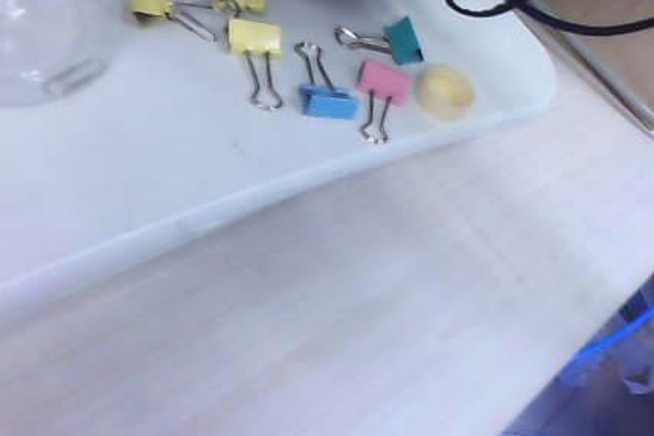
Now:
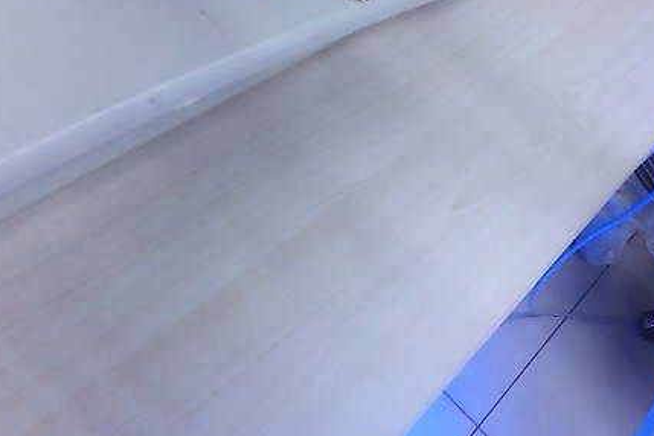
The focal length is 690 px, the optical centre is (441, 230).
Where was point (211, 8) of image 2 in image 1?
[245, 141]
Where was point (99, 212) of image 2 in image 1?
[111, 316]
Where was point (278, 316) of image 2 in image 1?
[266, 433]
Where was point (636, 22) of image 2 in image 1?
[623, 173]
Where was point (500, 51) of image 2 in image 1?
[498, 190]
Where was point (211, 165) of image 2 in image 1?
[220, 278]
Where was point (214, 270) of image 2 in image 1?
[211, 382]
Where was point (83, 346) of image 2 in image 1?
out of view
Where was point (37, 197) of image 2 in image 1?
[56, 298]
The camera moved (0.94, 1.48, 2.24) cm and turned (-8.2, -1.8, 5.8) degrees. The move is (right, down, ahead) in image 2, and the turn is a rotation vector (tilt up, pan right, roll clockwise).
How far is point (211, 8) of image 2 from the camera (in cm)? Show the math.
Same point in image 1: (245, 141)
Lens distortion: small
Corrected for the turn = (245, 141) rotated by (8.2, 1.8, -5.8) degrees = (250, 59)
Disparity in y = 59 - 8 = 51 px
Pixels from centre = 59 - 230 = -171 px
Depth = (focal length × move down - pixels from centre × move ahead) / disparity = (690 × 1.48 - (-171) × 2.24) / 51 = (1021.2 - (-383.04)) / 51 = 1404.24 / 51 = 27.5 cm
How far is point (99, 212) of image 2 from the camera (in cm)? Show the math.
Same point in image 1: (111, 316)
Lens distortion: small
Corrected for the turn = (111, 316) rotated by (8.2, 1.8, -5.8) degrees = (146, 247)
Disparity in x = 146 - 99 = 47 px
Pixels from centre = 146 - 441 = -295 px
Depth = (focal length × move right - pixels from centre × move ahead) / disparity = (690 × 0.94 - (-295) × 2.24) / 47 = (648.6 - (-660.8)) / 47 = 1309.4 / 47 = 27.9 cm
